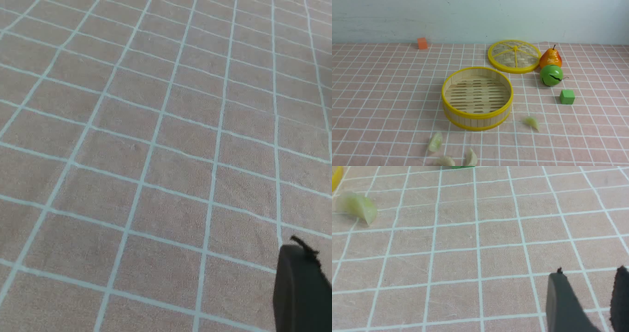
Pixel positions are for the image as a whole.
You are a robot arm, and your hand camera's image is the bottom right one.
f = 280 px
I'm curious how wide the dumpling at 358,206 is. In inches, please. 1.1
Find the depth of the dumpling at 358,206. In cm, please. 34.0
